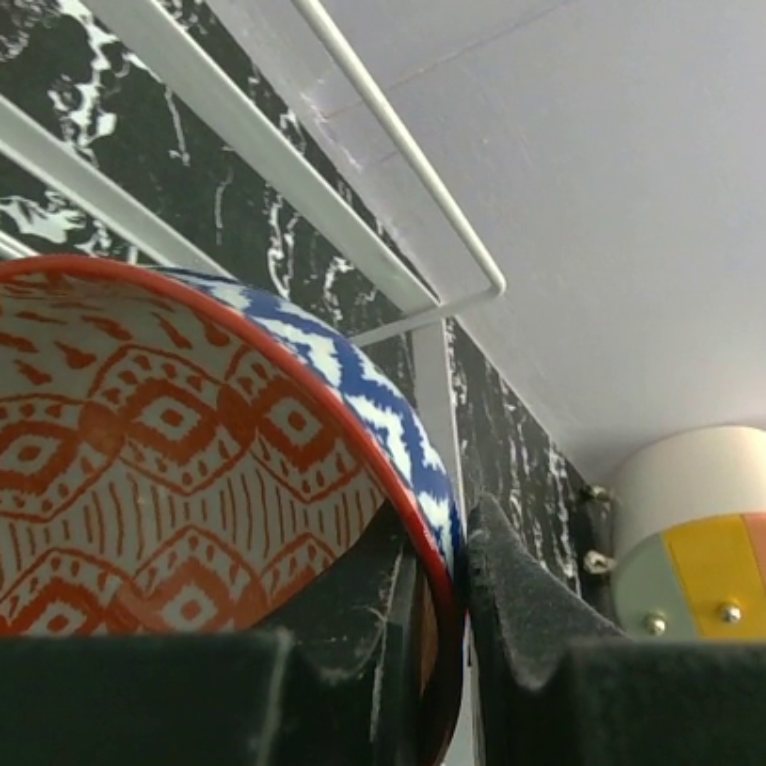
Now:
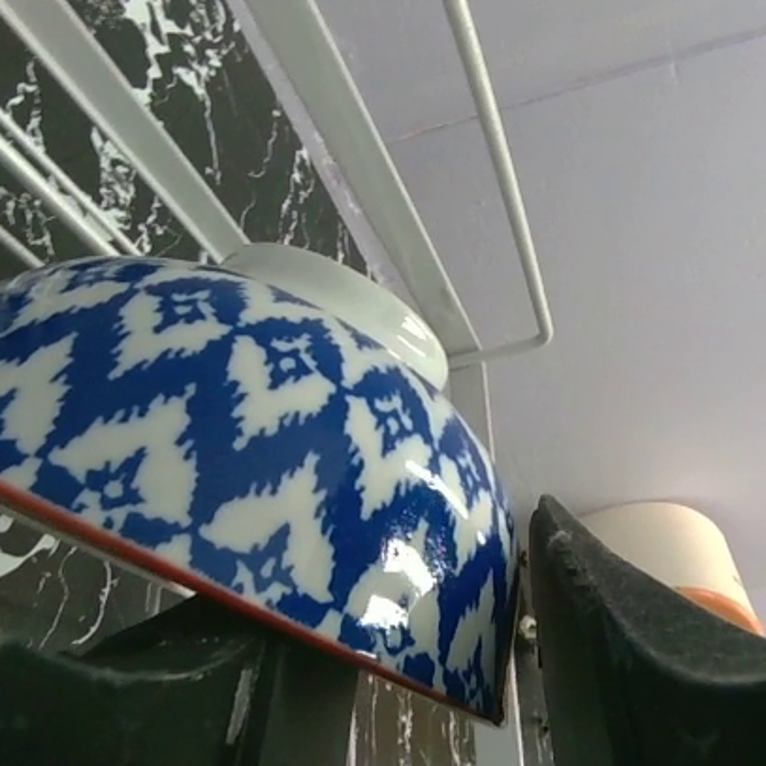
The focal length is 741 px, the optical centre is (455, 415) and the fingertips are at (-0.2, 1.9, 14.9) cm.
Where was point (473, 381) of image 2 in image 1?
[433, 342]
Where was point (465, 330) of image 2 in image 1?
[417, 289]
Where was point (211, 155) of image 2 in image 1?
[176, 137]
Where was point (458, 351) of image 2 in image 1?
[416, 310]
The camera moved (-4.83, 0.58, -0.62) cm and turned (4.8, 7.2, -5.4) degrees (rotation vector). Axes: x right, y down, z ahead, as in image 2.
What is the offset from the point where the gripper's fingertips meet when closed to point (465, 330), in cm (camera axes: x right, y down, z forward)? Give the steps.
Match in image 1: (417, 289)
Lens distortion: small
Corrected for the turn = (417, 289) rotated by (-4.8, -7.2, 5.4) degrees = (333, 343)
Parallax in x = 333 - 465 = -132 px
Pixels from centre = 333 - 455 = -122 px
Depth = (focal length * move right - pixels from centre * move ahead) / parallax = (741 * (-4.83) - (-122) * (-0.62)) / (-132) = (-3579.03 - 75.64) / (-132) = -3654.67 / (-132) = 27.7 cm
Right of the camera = (x - centre x) * depth / focal length = (465 - 455) * 27.7 / 741 = 0.4 cm
Down from the camera = (y - centre y) * depth / focal length = (330 - 415) * 27.7 / 741 = -3.2 cm
Offset = (right, down, depth) - fingertips = (0.4, -3.2, 27.7) - (-0.2, 1.9, 14.9) = (0.6, -5.1, 12.8) cm
Between the fingers? no
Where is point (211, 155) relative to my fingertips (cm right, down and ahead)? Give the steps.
Match in image 1: (176, 137)
Lens distortion: small
Corrected for the turn = (176, 137) rotated by (-4.8, -7.2, 5.4) degrees = (100, 163)
Parallax in x = 100 - 211 = -111 px
Pixels from centre = 100 - 455 = -355 px
Depth = (focal length * move right - pixels from centre * move ahead) / parallax = (741 * (-4.83) - (-355) * (-0.62)) / (-111) = (-3579.03 - 220.1) / (-111) = -3799.13 / (-111) = 34.2 cm
Right of the camera = (x - centre x) * depth / focal length = (211 - 455) * 34.2 / 741 = -11.3 cm
Down from the camera = (y - centre y) * depth / focal length = (155 - 415) * 34.2 / 741 = -12.0 cm
Offset = (right, down, depth) - fingertips = (-11.3, -12.0, 34.2) - (-0.2, 1.9, 14.9) = (-11.1, -13.9, 19.3) cm
Between the fingers? no
